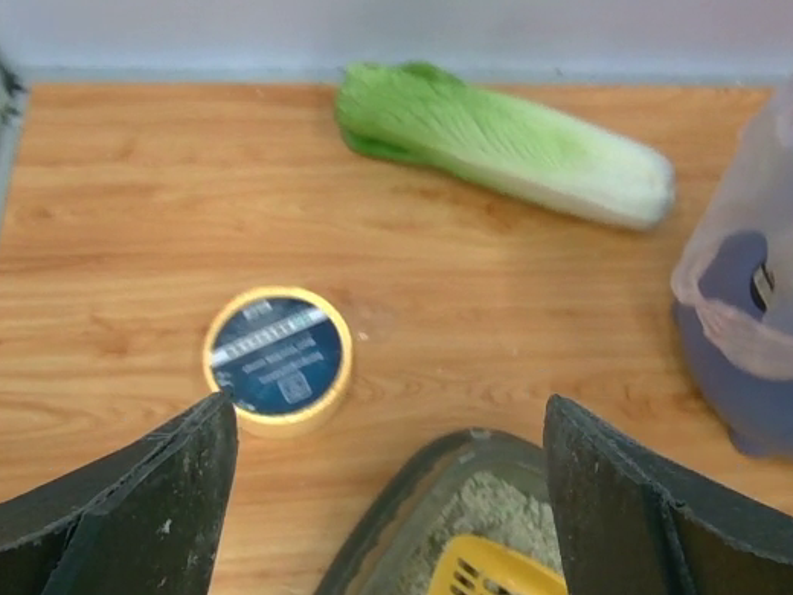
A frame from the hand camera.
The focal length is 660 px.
Counting pixel columns from the left edge, does the tape roll come before the middle column? Return JSON.
Answer: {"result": "yes"}
Which way should the camera pan to bring the tape roll to the centre of the view, right or left? Return JSON.
Answer: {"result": "left"}
